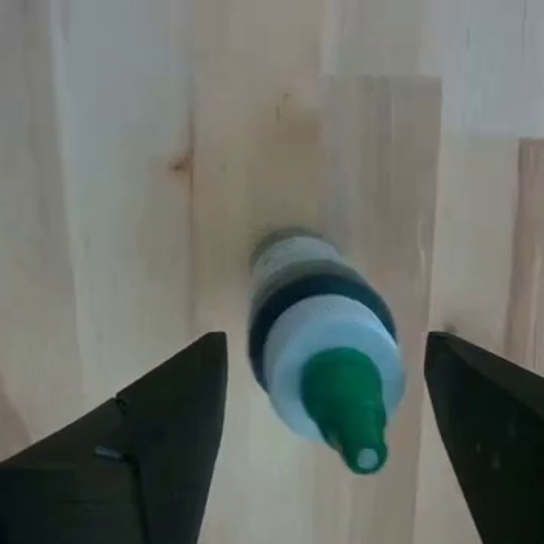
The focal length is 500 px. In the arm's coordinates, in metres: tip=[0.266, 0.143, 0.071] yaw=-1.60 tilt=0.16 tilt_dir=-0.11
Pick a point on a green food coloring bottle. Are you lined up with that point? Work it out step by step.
Green food coloring bottle: pixel (318, 352)
Where the gripper would land: (339, 359)
Error right in the picture ≈ -0.006 m
Error up in the picture ≈ 0.007 m
Picture right, in the arm's axes = (cos(yaw), sin(yaw)) = (cos(-1.60), sin(-1.60)) = (-0.029, -1.000)
Picture up, in the arm's axes = (-sin(yaw), cos(yaw)) = (1.000, -0.029)
Move = error right · picture right + error up · picture up = -0.006 · (-0.029, -1.000) + 0.007 · (1.000, -0.029) = (0.007, 0.006) m
Goal = tip + move = (0.266, 0.143) + (0.007, 0.006) = (0.273, 0.149) m
Distance to move = √(0.007² + 0.006²) = 0.009 m
Lined up (within 0.02 m)? 0.009 < 0.02, so yes
